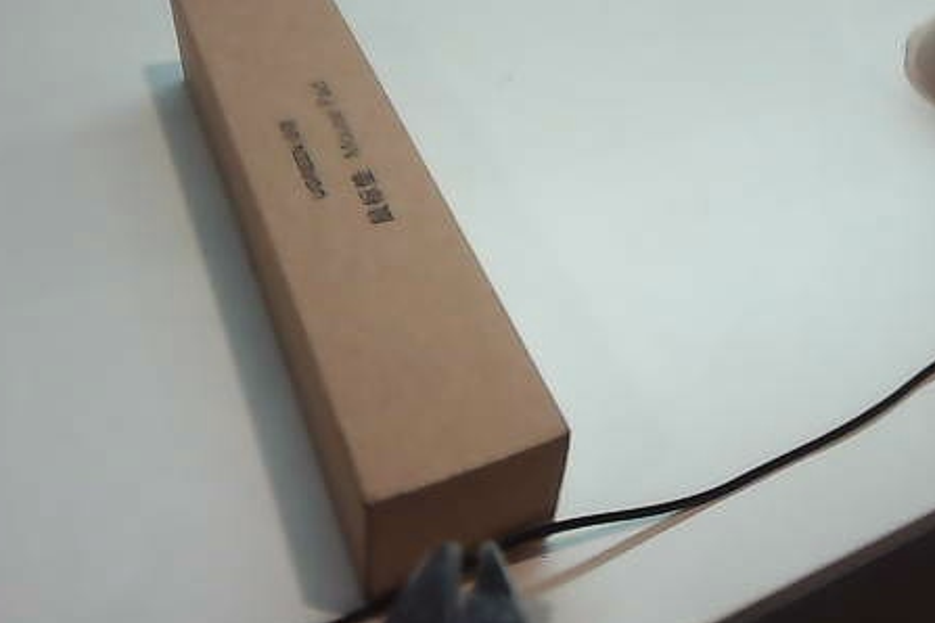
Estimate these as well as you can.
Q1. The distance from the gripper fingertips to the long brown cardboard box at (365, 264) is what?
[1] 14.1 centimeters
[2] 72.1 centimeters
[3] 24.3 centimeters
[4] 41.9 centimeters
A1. [3]

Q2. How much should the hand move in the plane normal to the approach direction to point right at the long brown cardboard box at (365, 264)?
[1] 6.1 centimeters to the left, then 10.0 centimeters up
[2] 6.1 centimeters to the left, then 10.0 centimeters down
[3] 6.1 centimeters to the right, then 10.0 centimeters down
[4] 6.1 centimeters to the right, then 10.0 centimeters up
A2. [2]

